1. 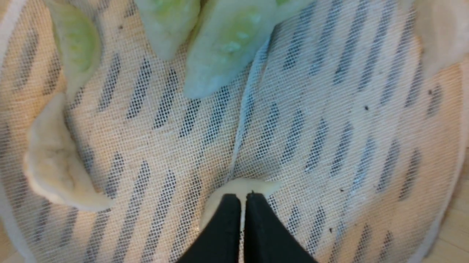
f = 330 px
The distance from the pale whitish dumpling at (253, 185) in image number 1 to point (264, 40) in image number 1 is 7.4 cm.
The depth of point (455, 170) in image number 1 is 18.7 cm.
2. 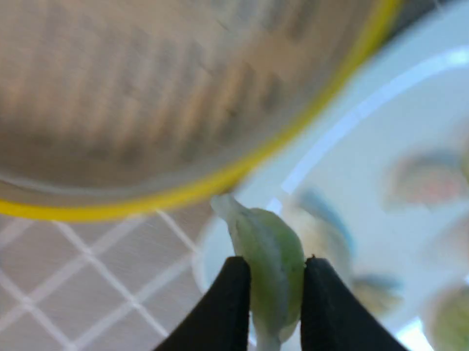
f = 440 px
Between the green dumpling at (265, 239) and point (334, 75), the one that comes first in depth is the green dumpling at (265, 239).
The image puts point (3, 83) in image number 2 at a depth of 22.1 cm.
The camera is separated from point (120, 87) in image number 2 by 21.9 cm.
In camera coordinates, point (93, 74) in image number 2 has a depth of 21.9 cm.
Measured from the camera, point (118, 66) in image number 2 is 21.8 cm away.
